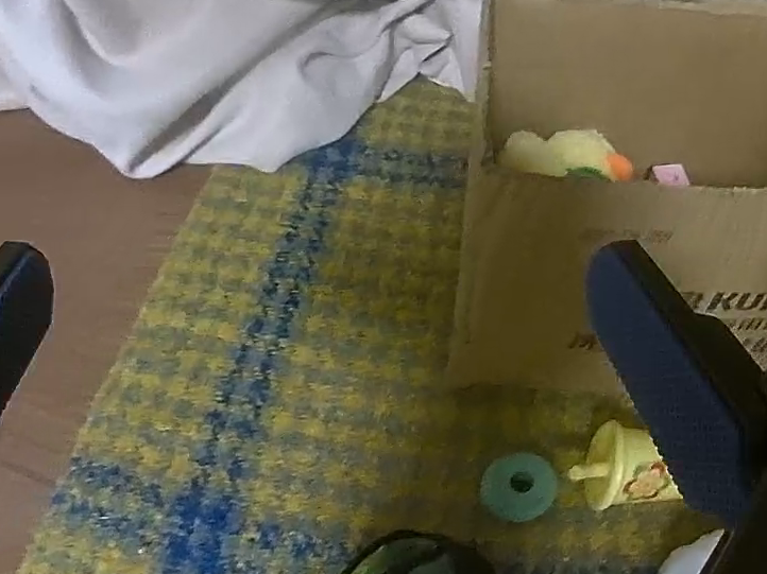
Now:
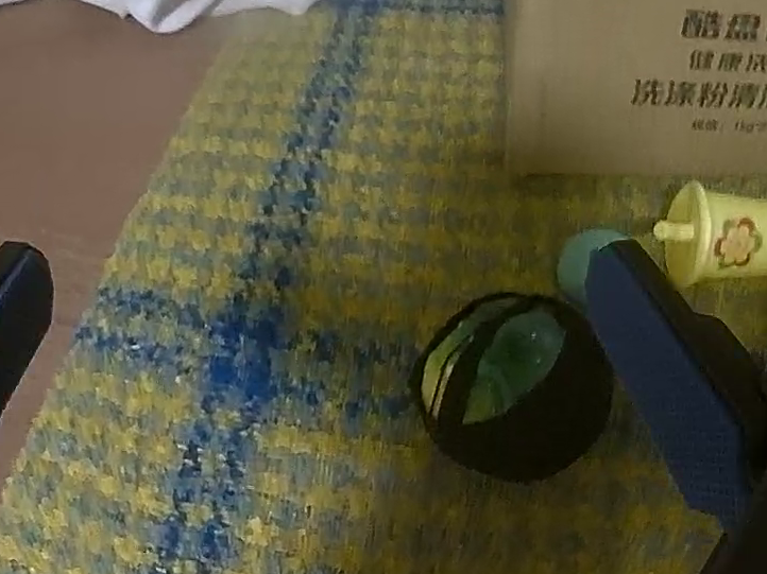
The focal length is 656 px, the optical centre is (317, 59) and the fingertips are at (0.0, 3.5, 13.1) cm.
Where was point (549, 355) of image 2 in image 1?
out of view
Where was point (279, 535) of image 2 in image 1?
out of view
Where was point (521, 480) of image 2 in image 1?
out of view
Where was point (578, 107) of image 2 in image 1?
[517, 347]
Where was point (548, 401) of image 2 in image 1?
out of view
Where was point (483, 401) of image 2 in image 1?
out of view
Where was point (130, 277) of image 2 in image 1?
[99, 450]
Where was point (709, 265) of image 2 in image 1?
[618, 498]
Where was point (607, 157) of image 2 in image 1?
[546, 375]
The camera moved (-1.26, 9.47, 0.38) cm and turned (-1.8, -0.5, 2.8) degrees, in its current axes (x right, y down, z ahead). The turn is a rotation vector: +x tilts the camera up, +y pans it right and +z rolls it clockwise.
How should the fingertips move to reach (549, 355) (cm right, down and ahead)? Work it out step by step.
Match in image 1: out of view, so can't triangulate
Estimated depth ≈ 16.4 cm
Right of the camera ≈ 6.6 cm
Down from the camera ≈ 8.4 cm
From the fingertips = (right, down, depth) − fingertips = (6.6, 8.4, 16.4) − (0.0, 3.5, 13.1) = (6.6, 4.9, 3.3) cm
Between the fingers? no
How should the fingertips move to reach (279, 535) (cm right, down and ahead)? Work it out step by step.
Match in image 1: out of view, so can't triangulate
Estimated depth ≈ 17.6 cm
Right of the camera ≈ -1.2 cm
Down from the camera ≈ 15.9 cm
From the fingertips = (right, down, depth) − fingertips = (-1.2, 15.9, 17.6) − (0.0, 3.5, 13.1) = (-1.2, 12.4, 4.5) cm
Between the fingers? no
